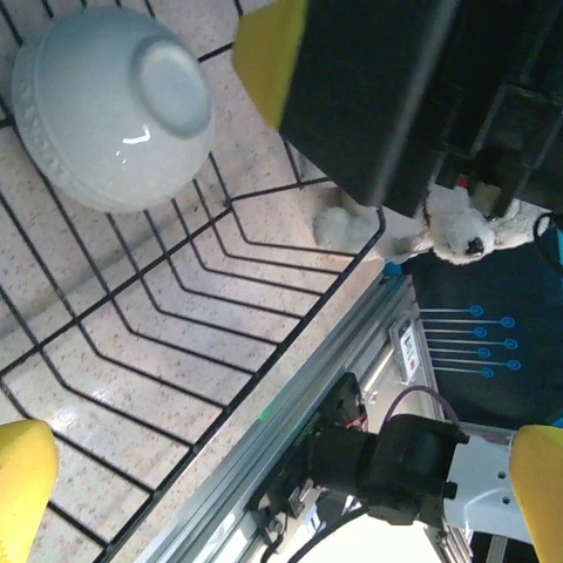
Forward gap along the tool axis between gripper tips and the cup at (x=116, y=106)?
roughly 16.1 centimeters

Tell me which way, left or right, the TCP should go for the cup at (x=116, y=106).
left

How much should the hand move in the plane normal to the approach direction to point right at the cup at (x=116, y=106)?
left by 7.9 centimeters, up by 4.9 centimeters

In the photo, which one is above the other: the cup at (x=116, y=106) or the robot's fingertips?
the cup at (x=116, y=106)

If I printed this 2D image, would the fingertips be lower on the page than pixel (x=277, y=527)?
no

